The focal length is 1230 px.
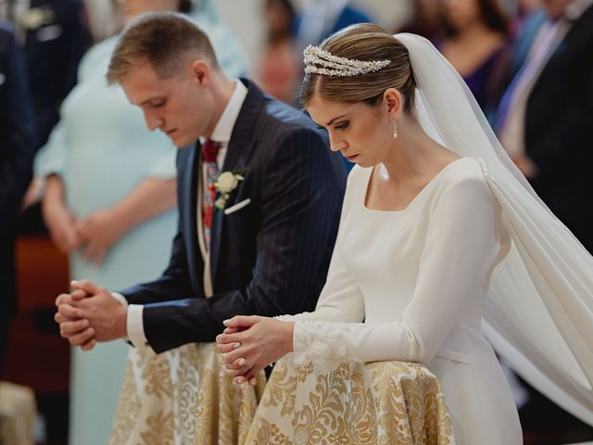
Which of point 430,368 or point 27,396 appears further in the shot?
point 27,396

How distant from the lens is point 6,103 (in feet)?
15.2

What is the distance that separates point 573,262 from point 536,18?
3497 mm

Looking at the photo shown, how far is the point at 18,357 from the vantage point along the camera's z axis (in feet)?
19.1

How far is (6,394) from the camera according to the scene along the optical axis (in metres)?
5.18

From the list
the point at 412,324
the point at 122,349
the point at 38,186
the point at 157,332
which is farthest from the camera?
the point at 38,186

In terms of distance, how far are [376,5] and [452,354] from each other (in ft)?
24.7

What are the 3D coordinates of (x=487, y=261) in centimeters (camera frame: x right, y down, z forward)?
(43, 9, 274)

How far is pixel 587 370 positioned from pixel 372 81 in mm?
876

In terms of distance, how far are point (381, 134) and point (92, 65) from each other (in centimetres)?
232

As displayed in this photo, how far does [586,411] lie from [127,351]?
200cm

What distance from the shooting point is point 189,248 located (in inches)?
138

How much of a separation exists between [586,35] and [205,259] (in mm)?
2330

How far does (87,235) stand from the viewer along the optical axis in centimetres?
466

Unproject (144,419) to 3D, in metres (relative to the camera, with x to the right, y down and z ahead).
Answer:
(-0.42, 0.54, 3.37)

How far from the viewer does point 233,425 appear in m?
3.09

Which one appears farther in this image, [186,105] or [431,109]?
[186,105]

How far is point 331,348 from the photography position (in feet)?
8.89

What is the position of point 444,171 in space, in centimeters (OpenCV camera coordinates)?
(33, -11, 275)

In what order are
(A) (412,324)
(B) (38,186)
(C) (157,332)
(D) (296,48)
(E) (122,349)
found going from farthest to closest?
(D) (296,48) → (B) (38,186) → (E) (122,349) → (C) (157,332) → (A) (412,324)

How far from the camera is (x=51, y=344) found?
19.1 feet

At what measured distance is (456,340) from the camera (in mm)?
2787
